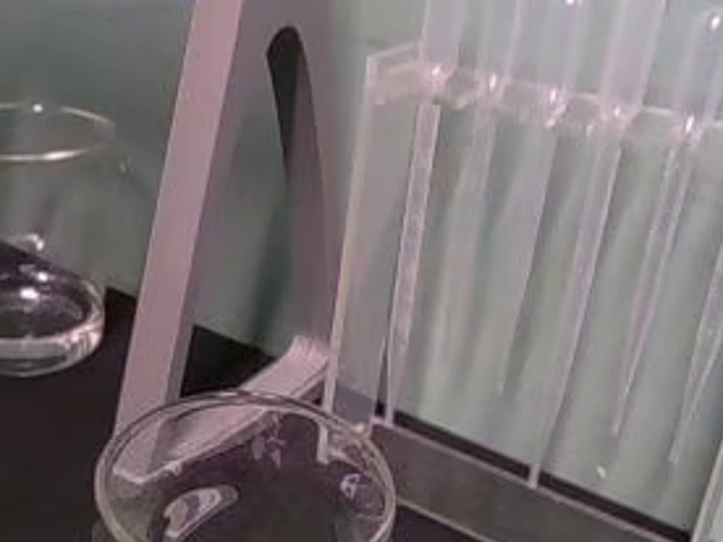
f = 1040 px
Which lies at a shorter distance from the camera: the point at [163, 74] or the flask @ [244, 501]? The flask @ [244, 501].
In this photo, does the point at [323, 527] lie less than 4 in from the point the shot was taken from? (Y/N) N.
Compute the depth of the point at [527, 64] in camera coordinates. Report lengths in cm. 38.2 cm.
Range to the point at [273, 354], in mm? 554 mm.
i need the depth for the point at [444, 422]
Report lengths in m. 0.510 m.
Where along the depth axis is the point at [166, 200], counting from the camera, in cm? 38.4 cm.
